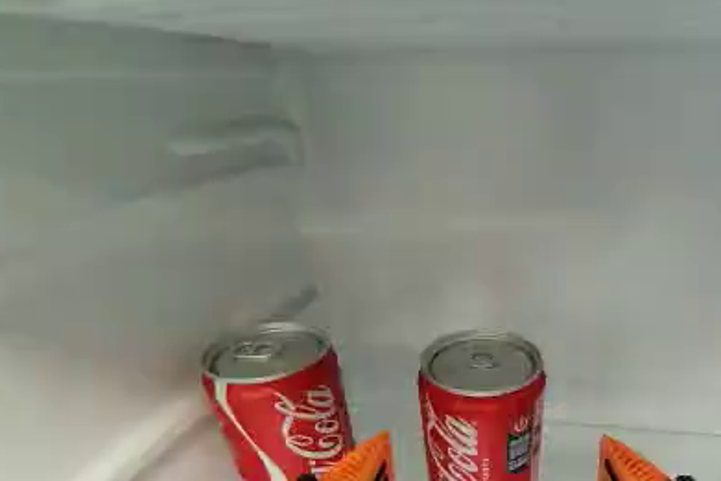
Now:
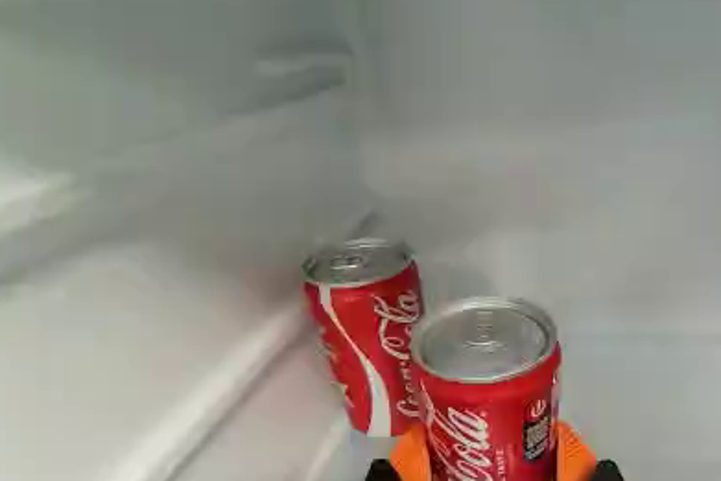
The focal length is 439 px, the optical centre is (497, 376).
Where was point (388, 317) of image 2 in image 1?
[293, 415]
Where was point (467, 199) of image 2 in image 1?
[411, 280]
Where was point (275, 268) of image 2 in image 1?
[175, 354]
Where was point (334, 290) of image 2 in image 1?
[231, 385]
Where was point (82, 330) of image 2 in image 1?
out of view
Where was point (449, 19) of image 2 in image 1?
[393, 109]
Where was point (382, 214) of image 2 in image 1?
[324, 289]
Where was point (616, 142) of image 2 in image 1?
[561, 236]
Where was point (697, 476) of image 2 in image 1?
out of view
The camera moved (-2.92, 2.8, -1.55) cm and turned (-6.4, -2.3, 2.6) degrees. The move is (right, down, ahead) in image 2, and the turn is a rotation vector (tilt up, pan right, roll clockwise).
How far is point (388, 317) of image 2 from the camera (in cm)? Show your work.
Match in image 1: (293, 415)
Lens distortion: small
With the camera's turn undone = (293, 415) rotated by (6.4, 2.3, -2.6) degrees = (316, 374)
Parallax in x = 316 − 388 = -72 px
Pixels from centre = 316 − 497 = -181 px
Depth = (focal length × move right − pixels from centre × move ahead) / parallax = (439 × (-2.92) − (-181) × (-1.55)) / (-72) = (-1281.88 − 280.55) / (-72) = -1562.43 / (-72) = 21.7 cm
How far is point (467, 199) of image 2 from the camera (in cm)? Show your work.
Match in image 1: (411, 280)
Lens distortion: small
With the camera's turn undone = (411, 280) rotated by (6.4, 2.3, -2.6) degrees = (421, 232)
Parallax in x = 421 − 467 = -46 px
Pixels from centre = 421 − 497 = -76 px
Depth = (focal length × move right − pixels from centre × move ahead) / parallax = (439 × (-2.92) − (-76) × (-1.55)) / (-46) = (-1281.88 − 117.8) / (-46) = -1399.68 / (-46) = 30.4 cm
